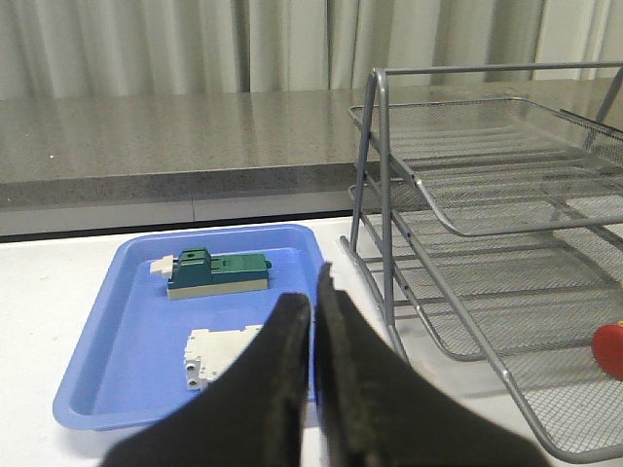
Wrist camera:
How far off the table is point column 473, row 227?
6.2 inches
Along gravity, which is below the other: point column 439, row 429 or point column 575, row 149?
point column 575, row 149
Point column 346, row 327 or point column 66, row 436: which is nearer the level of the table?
point column 66, row 436
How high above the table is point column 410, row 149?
6.2 inches
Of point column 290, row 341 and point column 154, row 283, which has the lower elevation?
point column 154, row 283
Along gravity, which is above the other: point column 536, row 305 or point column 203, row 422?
point column 203, row 422
